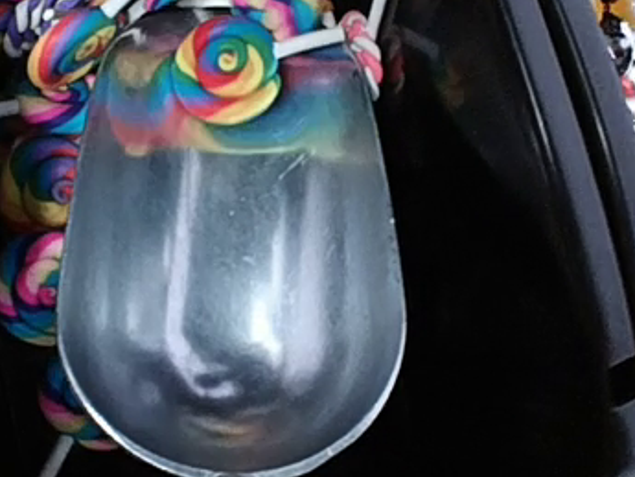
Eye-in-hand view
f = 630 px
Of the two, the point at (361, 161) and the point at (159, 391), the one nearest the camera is the point at (159, 391).
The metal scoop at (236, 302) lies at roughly 107 millimeters from the camera.
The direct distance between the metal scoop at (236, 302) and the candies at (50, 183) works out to 51 millimeters.
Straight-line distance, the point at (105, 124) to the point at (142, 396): 51 millimeters.
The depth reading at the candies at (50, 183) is 124 millimeters.
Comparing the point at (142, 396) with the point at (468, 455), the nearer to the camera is the point at (142, 396).
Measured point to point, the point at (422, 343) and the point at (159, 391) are 66 millimeters apart.
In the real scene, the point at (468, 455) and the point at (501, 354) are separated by 30 millimeters, point to point.
